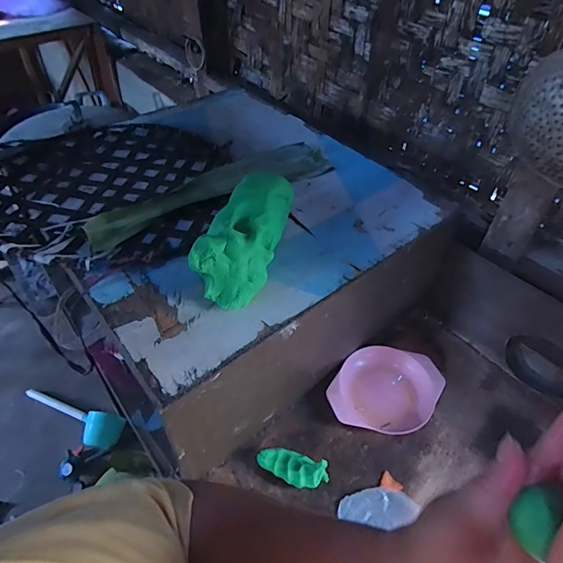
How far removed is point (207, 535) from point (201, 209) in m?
0.422

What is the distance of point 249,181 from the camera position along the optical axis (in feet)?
1.705

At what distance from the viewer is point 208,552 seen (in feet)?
0.941

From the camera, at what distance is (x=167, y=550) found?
0.871 ft

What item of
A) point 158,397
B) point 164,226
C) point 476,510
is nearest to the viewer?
point 476,510

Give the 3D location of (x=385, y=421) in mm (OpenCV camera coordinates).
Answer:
(160, 215, 643)

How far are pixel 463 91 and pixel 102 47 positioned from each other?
4.417 feet

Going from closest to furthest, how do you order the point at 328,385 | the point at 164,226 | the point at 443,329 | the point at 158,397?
the point at 158,397, the point at 164,226, the point at 328,385, the point at 443,329

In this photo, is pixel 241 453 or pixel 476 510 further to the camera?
pixel 241 453

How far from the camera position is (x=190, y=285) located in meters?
0.509

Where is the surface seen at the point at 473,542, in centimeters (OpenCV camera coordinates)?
(9.8, 13.3, 21.7)

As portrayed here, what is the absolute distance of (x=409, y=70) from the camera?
0.792m

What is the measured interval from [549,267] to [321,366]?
0.408 metres

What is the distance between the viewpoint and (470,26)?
0.659 metres

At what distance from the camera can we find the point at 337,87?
0.944 meters

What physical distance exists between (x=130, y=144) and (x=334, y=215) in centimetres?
40.4

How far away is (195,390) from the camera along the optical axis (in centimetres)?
41.9

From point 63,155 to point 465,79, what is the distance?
2.342ft

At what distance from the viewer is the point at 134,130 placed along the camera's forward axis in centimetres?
75.9

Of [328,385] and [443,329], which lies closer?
[328,385]

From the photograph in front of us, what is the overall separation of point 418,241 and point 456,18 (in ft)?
1.307

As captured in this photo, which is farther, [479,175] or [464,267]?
[479,175]

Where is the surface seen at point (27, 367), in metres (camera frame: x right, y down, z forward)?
(-0.870, 0.292, 1.398)
